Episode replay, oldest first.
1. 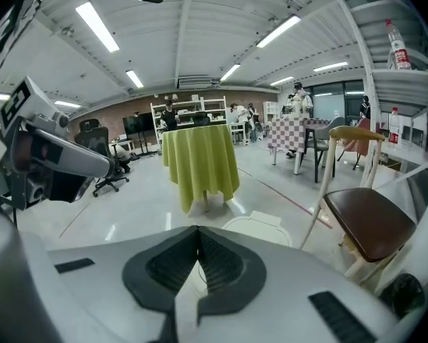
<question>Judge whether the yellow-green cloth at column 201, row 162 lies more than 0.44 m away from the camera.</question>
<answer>Yes.</answer>
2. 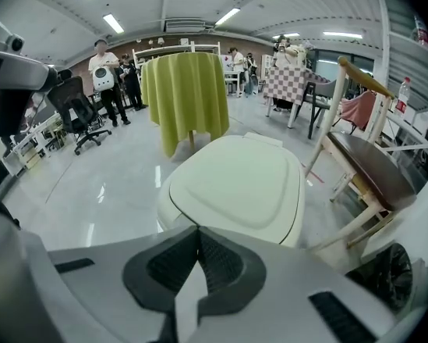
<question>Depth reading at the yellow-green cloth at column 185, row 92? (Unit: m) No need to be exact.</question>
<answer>0.6 m.</answer>
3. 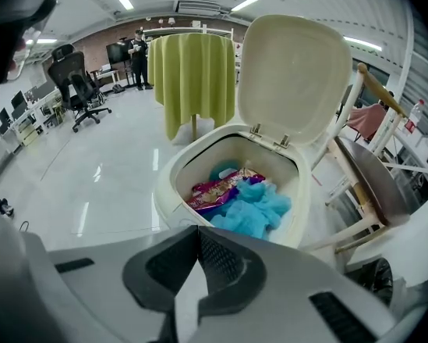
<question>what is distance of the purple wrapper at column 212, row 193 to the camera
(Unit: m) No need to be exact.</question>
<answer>0.3 m.</answer>
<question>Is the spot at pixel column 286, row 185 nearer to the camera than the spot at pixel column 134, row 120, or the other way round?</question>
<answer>The spot at pixel column 286, row 185.</answer>
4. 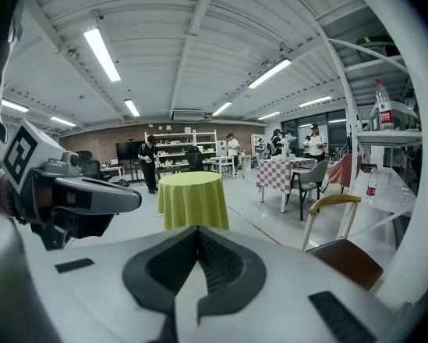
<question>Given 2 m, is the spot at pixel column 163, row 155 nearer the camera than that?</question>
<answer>No.</answer>
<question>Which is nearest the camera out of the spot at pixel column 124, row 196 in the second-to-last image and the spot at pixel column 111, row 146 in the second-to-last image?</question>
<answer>The spot at pixel column 124, row 196 in the second-to-last image.</answer>
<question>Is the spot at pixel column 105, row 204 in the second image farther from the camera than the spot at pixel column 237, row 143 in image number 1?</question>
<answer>No.</answer>
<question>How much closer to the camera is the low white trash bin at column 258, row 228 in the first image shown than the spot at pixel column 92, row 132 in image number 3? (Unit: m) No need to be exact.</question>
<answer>0.6 m.</answer>
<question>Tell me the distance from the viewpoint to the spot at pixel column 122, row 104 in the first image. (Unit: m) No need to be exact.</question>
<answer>3.8 m.</answer>
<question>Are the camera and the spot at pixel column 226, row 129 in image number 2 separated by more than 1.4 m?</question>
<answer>No.</answer>
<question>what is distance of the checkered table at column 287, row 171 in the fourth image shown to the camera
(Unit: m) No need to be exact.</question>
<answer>1.5 m.</answer>
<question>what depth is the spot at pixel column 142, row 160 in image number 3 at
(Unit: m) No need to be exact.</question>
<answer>0.7 m.</answer>
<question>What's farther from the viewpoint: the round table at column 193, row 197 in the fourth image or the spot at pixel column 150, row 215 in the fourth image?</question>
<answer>The spot at pixel column 150, row 215 in the fourth image.</answer>
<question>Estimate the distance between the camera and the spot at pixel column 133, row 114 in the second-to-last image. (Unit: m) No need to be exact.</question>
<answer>1.3 m.</answer>
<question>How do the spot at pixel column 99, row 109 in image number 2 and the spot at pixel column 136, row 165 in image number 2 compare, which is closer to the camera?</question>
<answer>The spot at pixel column 136, row 165 in image number 2.</answer>
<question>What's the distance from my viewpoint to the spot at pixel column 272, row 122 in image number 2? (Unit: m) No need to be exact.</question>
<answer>1.5 m.</answer>
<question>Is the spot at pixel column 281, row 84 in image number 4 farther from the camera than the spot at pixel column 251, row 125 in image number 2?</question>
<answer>Yes.</answer>
